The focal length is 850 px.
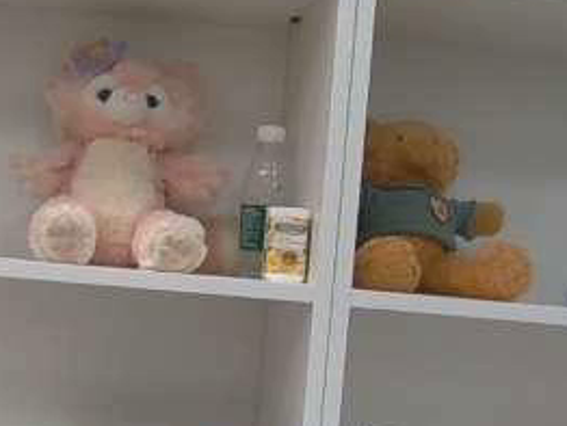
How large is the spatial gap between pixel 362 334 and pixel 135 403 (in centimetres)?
31.0

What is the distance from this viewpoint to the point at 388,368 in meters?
1.149

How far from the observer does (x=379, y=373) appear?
1.147m

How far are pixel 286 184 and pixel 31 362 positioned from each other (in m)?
0.392

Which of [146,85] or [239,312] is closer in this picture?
[146,85]

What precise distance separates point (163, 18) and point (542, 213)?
0.560 metres

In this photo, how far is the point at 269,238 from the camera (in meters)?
0.917

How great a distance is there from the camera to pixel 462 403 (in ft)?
3.836

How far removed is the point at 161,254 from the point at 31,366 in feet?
0.968

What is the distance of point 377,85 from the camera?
3.799ft

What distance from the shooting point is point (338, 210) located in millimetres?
897

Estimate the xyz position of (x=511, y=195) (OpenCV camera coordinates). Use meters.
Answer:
(0.293, -0.021, 1.194)

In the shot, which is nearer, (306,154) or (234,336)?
(306,154)

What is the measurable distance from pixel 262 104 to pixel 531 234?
39.6 cm

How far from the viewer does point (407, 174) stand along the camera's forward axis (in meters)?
1.059

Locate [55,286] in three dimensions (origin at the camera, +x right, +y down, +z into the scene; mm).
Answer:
(-290, 94, 1053)

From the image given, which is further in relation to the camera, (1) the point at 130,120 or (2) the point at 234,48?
(2) the point at 234,48

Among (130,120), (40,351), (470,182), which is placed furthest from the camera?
(470,182)

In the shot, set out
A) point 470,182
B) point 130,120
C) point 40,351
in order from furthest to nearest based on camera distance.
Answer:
point 470,182 → point 40,351 → point 130,120

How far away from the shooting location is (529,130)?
1.203m

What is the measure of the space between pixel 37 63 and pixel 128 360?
39.8 cm

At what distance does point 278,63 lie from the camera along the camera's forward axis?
112.8 centimetres

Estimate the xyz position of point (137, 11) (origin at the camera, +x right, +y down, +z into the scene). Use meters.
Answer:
(-0.184, -0.253, 1.065)
